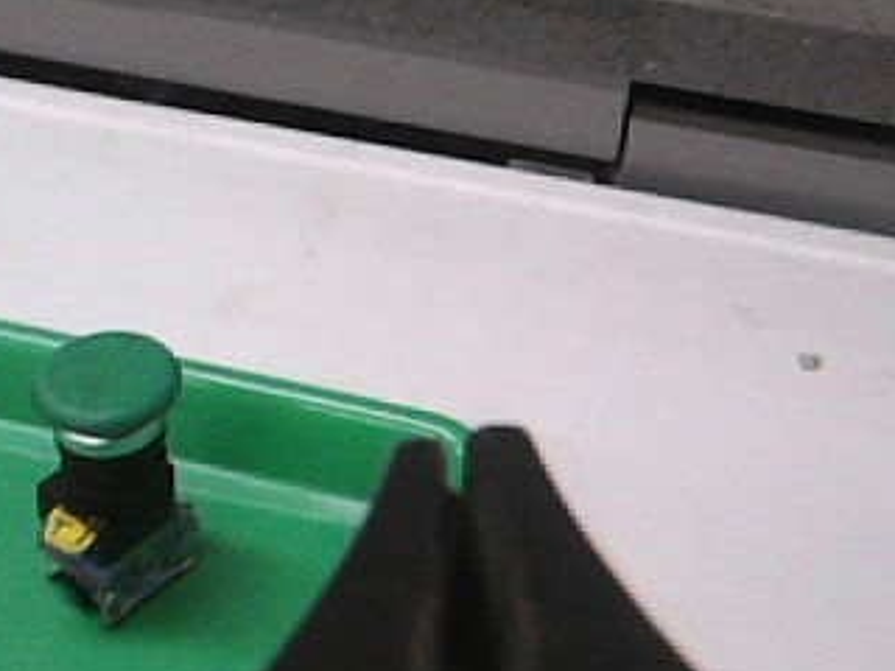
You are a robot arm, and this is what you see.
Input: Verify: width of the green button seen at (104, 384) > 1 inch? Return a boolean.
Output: true
